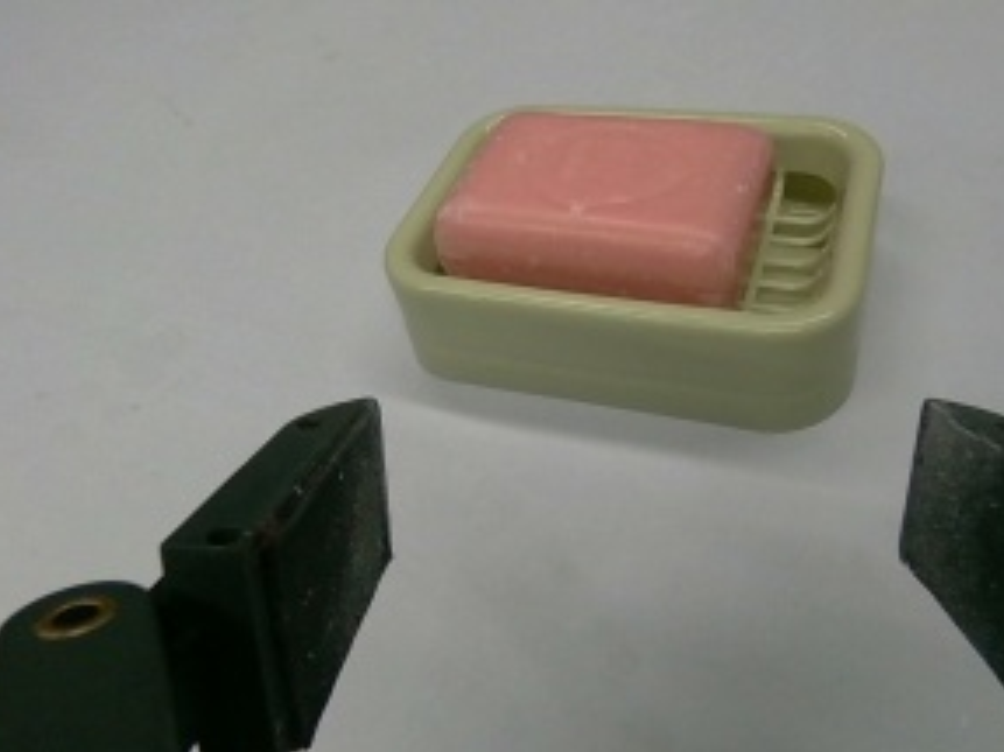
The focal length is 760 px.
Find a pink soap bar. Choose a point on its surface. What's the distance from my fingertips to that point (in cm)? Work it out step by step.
Where the fingertips would meet: at (643, 463), depth ≈ 11.2 cm
Pink soap bar: at (603, 204), depth ≈ 18.0 cm
Forward = object depth - fingertip depth = 18.0 - 11.2 = 6.8 cm
Right of the fingertips ≈ -0.4 cm
Down from the fingertips ≈ -5.7 cm
Total distance = √(forward² + right² + down²) = √(6.8² + (-0.4)² + (-5.7)²) = 8.9 cm
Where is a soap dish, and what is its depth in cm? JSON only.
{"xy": [746, 365], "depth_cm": 17.4}
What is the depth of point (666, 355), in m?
0.180
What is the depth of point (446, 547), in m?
0.182
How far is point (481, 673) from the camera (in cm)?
16.3
